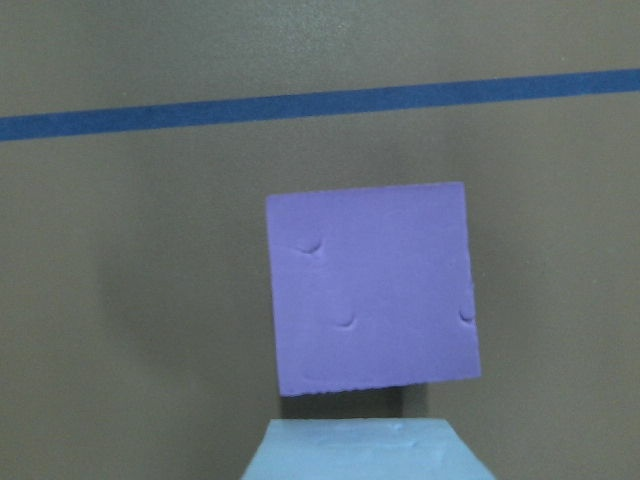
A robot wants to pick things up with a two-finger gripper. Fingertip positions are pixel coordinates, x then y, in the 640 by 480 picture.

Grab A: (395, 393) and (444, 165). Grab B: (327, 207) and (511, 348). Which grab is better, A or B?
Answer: A

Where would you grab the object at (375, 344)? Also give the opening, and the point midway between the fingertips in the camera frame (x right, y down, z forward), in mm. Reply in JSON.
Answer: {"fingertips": [[246, 289], [473, 270]], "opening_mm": 83, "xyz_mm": [15, 15, 167]}

